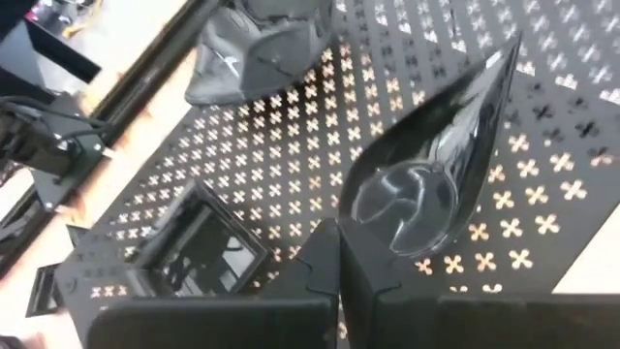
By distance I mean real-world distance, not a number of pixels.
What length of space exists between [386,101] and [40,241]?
0.547 metres

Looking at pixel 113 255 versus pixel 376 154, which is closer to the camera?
pixel 376 154

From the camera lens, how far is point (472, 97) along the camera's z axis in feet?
0.411

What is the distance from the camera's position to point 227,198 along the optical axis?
17.8cm

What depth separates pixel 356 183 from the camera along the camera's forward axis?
13.6cm

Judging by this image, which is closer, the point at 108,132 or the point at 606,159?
the point at 606,159

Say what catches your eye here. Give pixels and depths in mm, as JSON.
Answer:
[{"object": "teardrop plate", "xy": [426, 179], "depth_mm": 123}]

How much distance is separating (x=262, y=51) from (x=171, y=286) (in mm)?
132

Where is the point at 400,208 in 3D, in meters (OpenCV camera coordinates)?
(0.036, 0.013, 0.124)

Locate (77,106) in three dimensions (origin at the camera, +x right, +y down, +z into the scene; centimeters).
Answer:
(-39.0, -11.9, 52.6)

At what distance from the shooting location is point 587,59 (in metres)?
0.129

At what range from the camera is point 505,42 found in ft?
0.478

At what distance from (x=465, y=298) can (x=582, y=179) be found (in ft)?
0.372

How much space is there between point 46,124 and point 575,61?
0.606 meters

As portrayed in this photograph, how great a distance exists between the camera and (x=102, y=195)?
0.442 meters

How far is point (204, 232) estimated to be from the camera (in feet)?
0.526

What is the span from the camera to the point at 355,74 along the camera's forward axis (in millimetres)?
174
